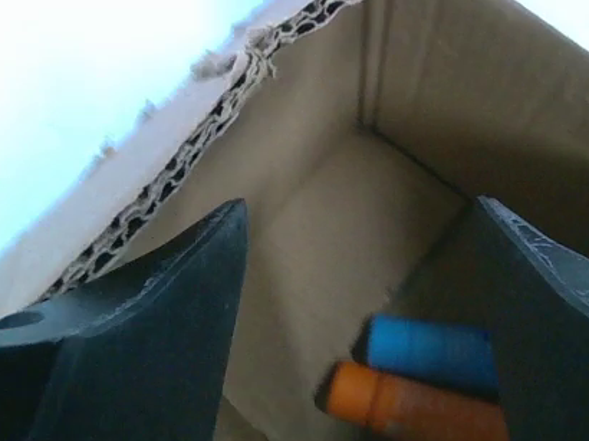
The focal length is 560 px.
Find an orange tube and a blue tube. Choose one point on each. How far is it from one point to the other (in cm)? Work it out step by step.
Orange tube: at (448, 425), depth ≈ 26.7 cm
Blue tube: at (448, 355), depth ≈ 28.6 cm
Gap across the image ≈ 2.8 cm
Depth gap = 28.6 − 26.7 = 1.9 cm
Straight-line distance = √(gap across the image² + depth gap²) = √(2.8² + 1.9²) = 3.4 cm
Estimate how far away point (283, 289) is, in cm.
31.9
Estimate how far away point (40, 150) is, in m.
0.354
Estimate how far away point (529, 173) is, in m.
0.270
